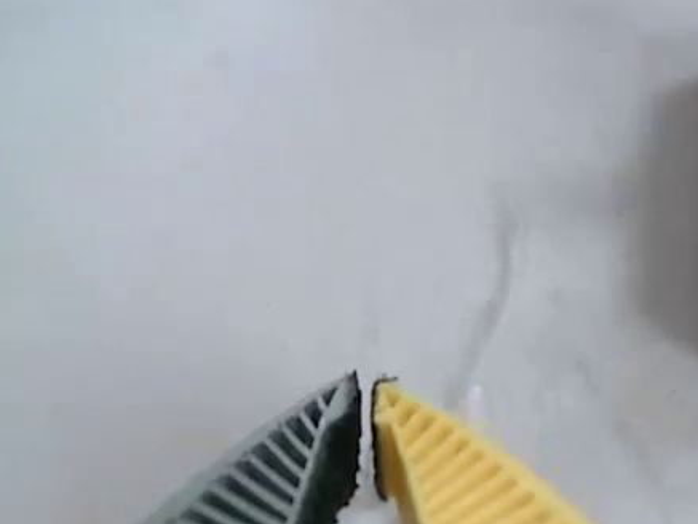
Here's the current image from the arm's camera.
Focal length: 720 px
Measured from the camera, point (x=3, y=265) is 14.0 in away.
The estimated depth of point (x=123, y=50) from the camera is 16.6 in.
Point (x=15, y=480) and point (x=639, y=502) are 9.0 in apart.
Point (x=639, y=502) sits 8.7 in from the camera.
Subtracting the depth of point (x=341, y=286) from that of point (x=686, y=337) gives -2.0 in.
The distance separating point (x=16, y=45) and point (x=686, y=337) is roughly 16.1 in.
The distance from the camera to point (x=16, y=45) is 17.7 in.
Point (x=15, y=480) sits 11.5 in from the camera.
